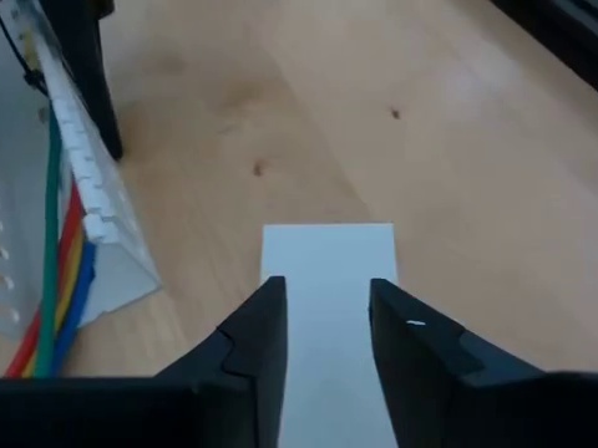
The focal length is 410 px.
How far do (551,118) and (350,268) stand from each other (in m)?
0.125

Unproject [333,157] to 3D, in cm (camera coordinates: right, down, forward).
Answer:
(1.6, -3.1, 19.1)

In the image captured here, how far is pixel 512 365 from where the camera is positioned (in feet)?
0.200

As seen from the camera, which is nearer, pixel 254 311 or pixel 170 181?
pixel 254 311

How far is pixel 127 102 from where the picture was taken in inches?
8.54

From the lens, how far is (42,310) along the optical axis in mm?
152

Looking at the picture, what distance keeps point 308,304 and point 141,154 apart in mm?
113

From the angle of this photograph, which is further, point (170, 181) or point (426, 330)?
point (170, 181)

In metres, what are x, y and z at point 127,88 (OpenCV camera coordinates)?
(-0.096, -0.075, 0.222)

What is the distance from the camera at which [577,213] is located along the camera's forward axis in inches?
6.72

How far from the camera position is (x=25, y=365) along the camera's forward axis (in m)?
0.145

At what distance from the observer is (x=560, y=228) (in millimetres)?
168

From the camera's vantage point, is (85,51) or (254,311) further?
(85,51)

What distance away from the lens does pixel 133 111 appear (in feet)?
0.700

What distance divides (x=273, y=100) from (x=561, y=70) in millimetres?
148

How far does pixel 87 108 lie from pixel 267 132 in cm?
8.3

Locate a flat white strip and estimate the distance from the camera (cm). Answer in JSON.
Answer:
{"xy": [328, 269], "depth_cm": 16.3}

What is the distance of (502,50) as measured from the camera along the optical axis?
221 millimetres
